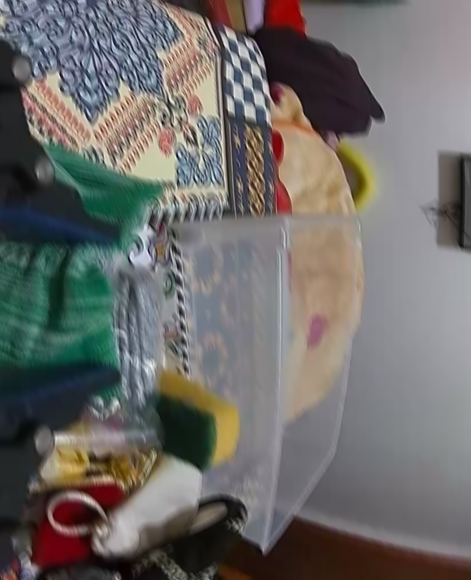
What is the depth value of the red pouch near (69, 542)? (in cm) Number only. 13.3
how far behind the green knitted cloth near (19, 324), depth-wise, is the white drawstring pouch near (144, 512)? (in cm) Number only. 6.7
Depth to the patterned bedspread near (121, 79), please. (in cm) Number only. 16.4
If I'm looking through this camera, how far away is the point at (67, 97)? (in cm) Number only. 13.8
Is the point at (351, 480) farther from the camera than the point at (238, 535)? Yes.
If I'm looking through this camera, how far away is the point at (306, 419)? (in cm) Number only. 36.7
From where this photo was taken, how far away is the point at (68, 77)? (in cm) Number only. 13.6
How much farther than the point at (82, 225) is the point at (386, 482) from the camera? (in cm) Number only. 165.8
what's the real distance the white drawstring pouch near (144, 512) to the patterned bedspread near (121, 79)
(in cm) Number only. 24.3
